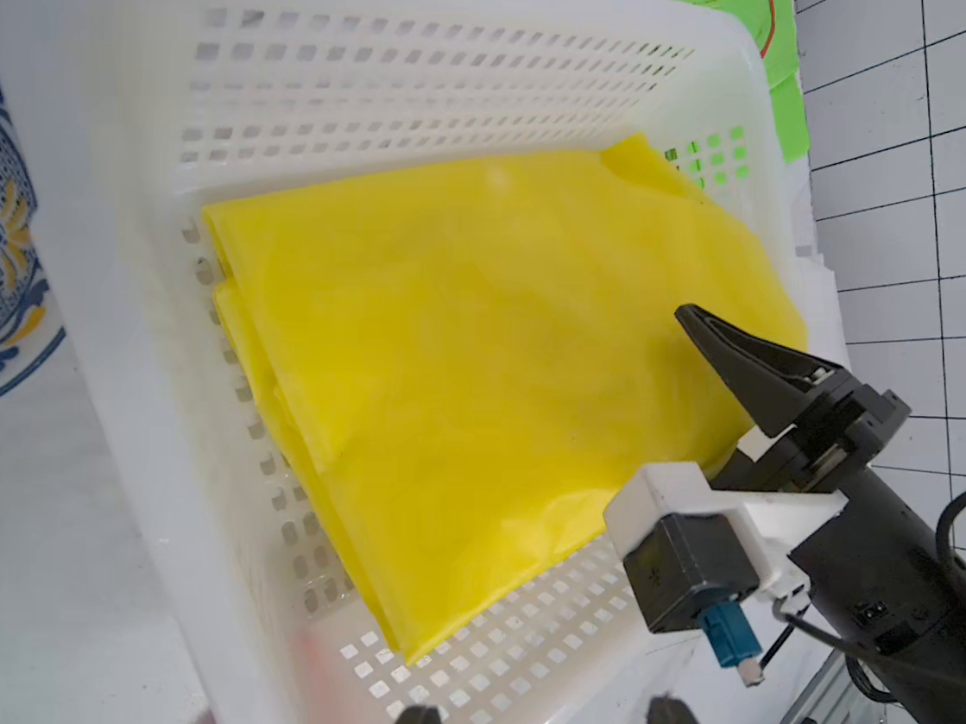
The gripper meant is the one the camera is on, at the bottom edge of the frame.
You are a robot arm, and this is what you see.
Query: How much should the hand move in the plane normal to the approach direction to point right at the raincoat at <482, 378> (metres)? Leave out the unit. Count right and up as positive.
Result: -0.018, -0.022
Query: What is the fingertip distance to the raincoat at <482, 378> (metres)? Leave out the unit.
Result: 0.172
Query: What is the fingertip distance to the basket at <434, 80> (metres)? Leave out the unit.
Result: 0.233
